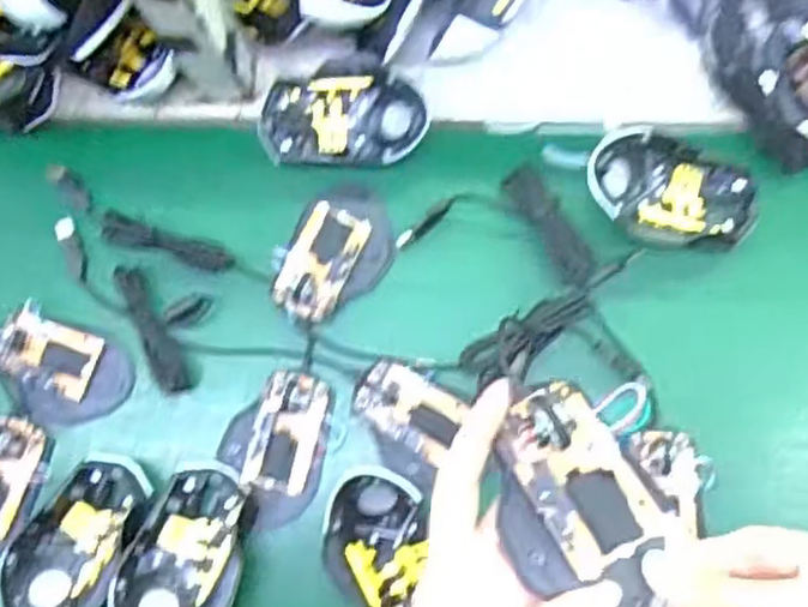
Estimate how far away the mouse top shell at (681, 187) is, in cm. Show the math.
Edge pixels: (588, 158), (748, 230)
Real size ≈ 12.4 cm
Size in pixels = √((748 − 588)² + (230 − 158)²) = 175 px
Focal length ≈ 800 px
Distance from the camera = focal length × real size / size in pixels = 800 × 12.4 / 175 = 56.7 cm
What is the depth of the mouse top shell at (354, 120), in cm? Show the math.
Edge pixels: (260, 113), (430, 120)
Real size ≈ 12.5 cm
Size in pixels = √((430 − 260)² + (120 − 113)²) = 170 px
Distance from the camera = focal length × real size / size in pixels = 800 × 12.5 / 170 = 58.8 cm
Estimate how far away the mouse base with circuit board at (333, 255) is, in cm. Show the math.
Edge pixels: (368, 189), (301, 323)
Real size ≈ 10.9 cm
Size in pixels = √((368 − 301)² + (323 − 189)²) = 150 px
Distance from the camera = focal length × real size / size in pixels = 800 × 10.9 / 150 = 58.1 cm
